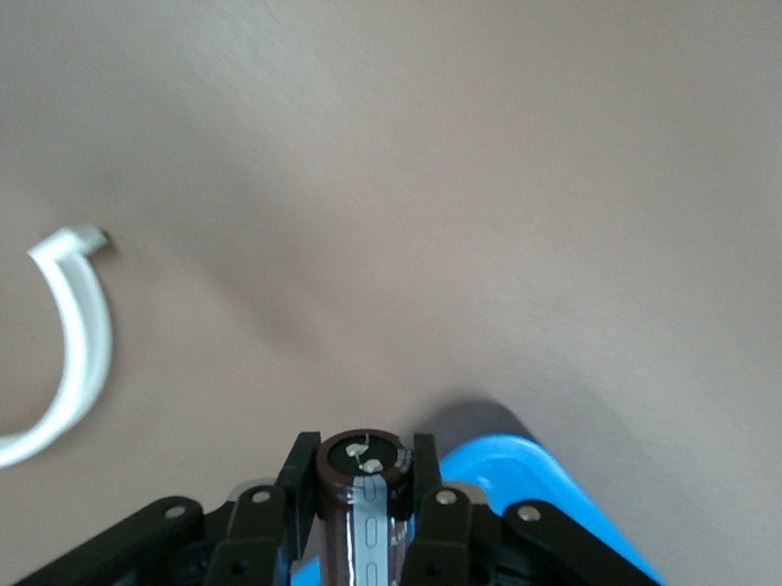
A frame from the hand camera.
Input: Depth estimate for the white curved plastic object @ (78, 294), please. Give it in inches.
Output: Roughly 9.8 in.
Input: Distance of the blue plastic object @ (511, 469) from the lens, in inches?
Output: Roughly 11.6 in from the viewpoint.
